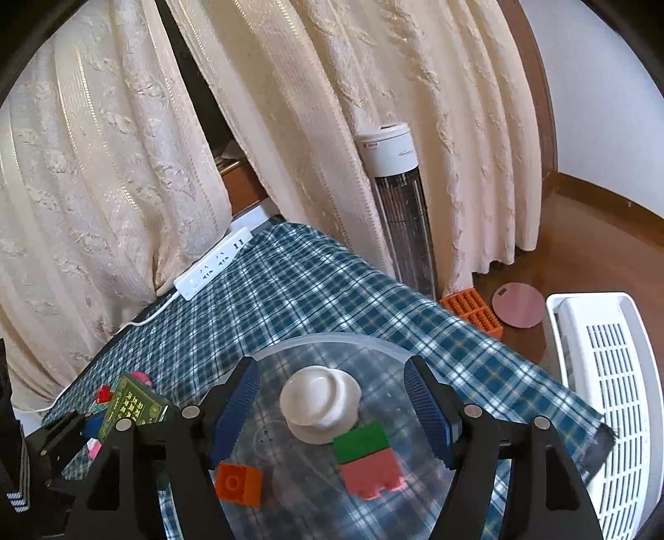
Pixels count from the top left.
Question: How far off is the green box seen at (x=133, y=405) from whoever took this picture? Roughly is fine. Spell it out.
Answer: five inches

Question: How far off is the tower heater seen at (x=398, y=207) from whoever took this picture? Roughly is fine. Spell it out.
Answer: twenty-two inches

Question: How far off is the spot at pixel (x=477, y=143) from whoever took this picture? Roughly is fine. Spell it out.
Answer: twenty-six inches

